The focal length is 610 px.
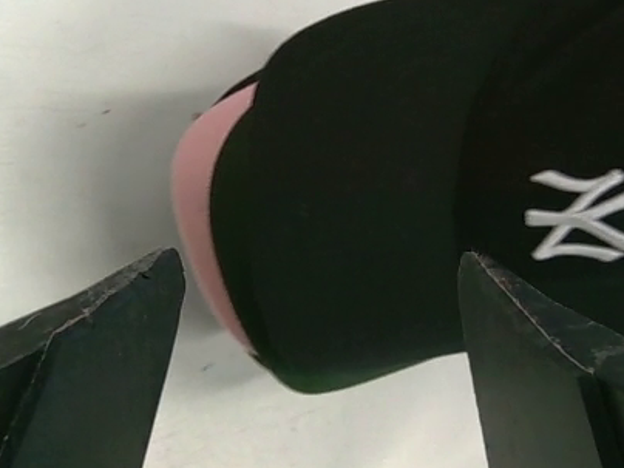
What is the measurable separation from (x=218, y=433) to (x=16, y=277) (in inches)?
5.51

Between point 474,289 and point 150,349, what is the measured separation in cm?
7.1

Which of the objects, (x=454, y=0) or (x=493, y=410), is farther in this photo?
(x=454, y=0)

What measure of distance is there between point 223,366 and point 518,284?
260mm

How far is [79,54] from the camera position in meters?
0.303

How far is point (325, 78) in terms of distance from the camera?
0.708 feet

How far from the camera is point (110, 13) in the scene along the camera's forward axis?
316 mm

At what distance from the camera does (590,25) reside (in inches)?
8.02

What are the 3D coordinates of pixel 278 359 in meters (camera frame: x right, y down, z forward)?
(-0.012, 0.047, 0.235)

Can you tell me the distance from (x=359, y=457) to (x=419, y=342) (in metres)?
0.222

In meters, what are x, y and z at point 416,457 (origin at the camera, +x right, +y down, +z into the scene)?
(0.080, 0.171, 0.471)

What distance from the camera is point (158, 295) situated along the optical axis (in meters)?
0.138

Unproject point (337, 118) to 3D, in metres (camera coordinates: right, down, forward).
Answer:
(0.009, -0.041, 0.213)

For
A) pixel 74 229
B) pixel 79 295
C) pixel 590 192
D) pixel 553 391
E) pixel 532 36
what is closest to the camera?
pixel 553 391

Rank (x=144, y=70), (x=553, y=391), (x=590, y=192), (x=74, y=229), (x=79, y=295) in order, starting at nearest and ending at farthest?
(x=553, y=391) → (x=79, y=295) → (x=590, y=192) → (x=74, y=229) → (x=144, y=70)

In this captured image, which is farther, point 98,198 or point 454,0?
point 98,198

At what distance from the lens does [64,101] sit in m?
0.296

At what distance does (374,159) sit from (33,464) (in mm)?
150

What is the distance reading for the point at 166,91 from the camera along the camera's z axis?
337 mm

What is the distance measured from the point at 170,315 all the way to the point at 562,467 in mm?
94

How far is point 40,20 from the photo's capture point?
0.951 ft

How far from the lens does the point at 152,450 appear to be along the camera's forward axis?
0.317 metres

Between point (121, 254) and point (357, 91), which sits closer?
point (357, 91)
